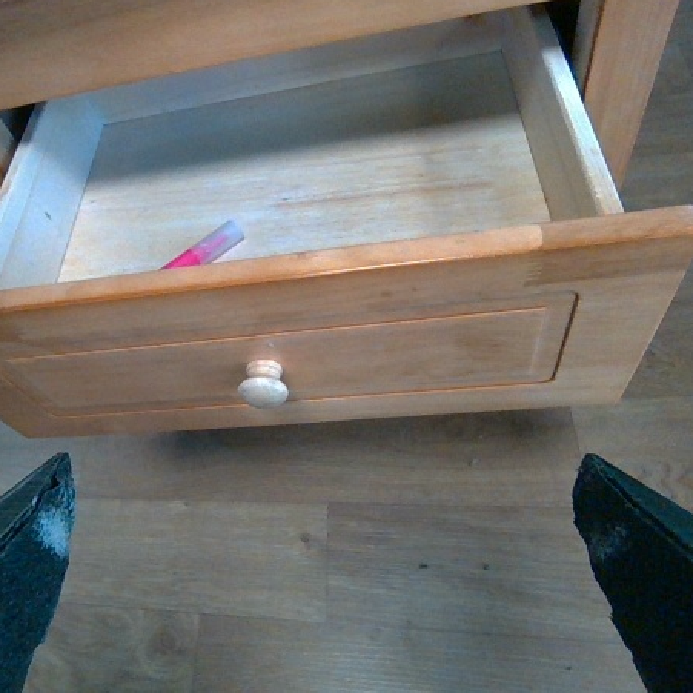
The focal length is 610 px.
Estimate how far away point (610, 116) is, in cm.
35.9
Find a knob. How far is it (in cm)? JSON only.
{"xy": [263, 389], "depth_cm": 30.0}
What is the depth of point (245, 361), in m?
0.31
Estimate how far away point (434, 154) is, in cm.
42.2
